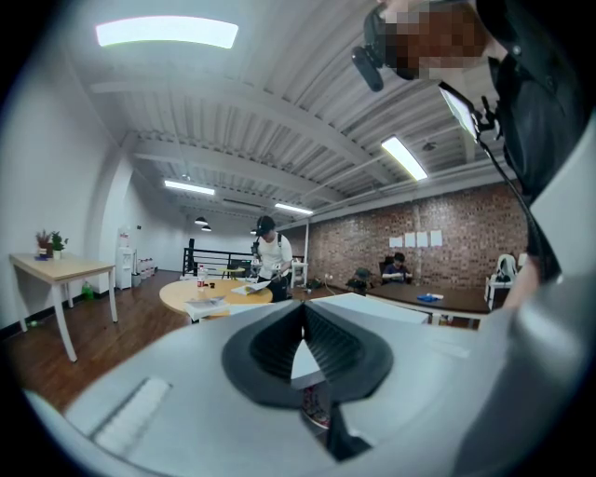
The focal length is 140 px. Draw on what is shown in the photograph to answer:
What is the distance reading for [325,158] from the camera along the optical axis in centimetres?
250.1

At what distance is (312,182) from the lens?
132.35 inches

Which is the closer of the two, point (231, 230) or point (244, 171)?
point (244, 171)

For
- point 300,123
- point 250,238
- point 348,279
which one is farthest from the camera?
point 250,238

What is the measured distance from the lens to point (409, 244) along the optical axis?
2487 millimetres

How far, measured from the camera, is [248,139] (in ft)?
6.608

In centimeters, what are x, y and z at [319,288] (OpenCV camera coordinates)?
(59.9, 166.8, 402.6)

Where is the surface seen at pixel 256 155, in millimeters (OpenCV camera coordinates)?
(-828, -1487, 2446)

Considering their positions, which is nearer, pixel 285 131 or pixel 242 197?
pixel 285 131

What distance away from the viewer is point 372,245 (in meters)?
3.232

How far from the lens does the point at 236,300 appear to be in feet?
3.085

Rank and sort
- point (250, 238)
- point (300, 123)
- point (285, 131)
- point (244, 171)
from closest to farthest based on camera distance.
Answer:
1. point (300, 123)
2. point (285, 131)
3. point (244, 171)
4. point (250, 238)

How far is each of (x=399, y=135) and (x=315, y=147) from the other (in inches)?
54.54

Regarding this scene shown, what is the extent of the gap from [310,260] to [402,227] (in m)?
3.328

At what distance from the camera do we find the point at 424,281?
2.116 metres

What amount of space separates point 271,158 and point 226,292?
8.045ft

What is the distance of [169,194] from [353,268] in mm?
6284

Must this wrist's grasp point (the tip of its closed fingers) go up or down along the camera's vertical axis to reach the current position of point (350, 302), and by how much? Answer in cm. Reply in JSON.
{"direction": "down", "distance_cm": 17.5}

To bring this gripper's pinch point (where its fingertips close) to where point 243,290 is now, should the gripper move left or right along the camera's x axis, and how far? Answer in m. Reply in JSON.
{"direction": "left", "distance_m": 0.518}

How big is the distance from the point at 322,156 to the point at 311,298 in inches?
119.94

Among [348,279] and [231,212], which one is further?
[231,212]

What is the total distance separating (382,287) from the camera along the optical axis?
1472 millimetres

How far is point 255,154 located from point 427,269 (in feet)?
12.963

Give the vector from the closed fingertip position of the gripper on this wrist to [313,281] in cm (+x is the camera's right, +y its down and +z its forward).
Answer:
(40.1, 143.4, 400.0)

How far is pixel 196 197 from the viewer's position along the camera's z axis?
4096mm

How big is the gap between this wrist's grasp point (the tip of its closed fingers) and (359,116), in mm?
2234

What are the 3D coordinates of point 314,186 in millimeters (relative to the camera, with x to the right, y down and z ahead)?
(358, -1136, 3384)
